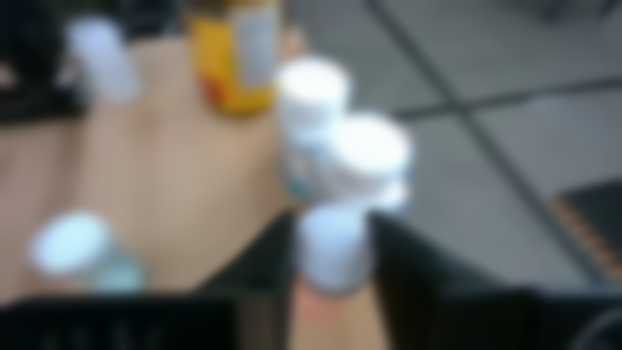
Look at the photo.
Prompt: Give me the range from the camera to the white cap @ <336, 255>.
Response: 9.4 cm

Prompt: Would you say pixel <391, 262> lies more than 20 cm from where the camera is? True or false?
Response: False

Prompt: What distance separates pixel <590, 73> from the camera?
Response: 198.5 cm

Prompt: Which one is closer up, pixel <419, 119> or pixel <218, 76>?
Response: Pixel <218, 76>

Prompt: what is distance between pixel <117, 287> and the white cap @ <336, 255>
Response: 14.9 cm

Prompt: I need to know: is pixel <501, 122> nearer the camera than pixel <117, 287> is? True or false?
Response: False

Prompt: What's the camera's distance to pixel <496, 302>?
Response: 4.4 cm

